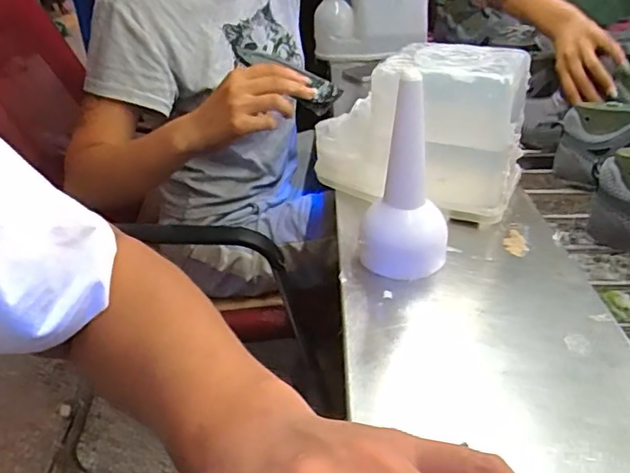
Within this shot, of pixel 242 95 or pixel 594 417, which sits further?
pixel 242 95

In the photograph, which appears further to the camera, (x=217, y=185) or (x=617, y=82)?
(x=217, y=185)

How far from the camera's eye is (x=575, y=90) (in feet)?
2.651

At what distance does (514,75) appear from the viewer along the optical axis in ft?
1.786

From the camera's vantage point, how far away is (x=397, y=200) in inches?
20.84

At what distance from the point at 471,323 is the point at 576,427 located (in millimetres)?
121

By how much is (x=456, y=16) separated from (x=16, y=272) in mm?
1298

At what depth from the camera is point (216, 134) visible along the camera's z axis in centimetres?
64.4

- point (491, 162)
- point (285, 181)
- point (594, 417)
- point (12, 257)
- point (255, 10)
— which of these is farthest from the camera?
point (285, 181)

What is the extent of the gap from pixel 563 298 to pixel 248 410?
1.174 ft

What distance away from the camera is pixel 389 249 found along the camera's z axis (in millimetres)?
511

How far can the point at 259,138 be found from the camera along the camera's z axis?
3.063ft

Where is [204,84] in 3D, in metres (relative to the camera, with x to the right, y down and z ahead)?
(-0.160, -0.221, 0.804)

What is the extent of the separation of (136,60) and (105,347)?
20.65 inches

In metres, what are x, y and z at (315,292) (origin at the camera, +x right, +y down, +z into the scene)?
(0.002, 0.104, 0.995)

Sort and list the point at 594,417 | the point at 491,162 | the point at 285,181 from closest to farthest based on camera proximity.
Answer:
the point at 594,417
the point at 491,162
the point at 285,181

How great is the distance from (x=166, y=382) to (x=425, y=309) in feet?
0.885

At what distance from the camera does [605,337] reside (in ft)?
1.451

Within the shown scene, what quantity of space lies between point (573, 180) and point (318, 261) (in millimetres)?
412

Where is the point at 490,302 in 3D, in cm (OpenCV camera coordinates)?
(16.2, 6.1, 48.8)

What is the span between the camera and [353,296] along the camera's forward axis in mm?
505

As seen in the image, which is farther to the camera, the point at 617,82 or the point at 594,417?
the point at 617,82

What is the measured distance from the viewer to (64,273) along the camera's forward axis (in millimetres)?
312
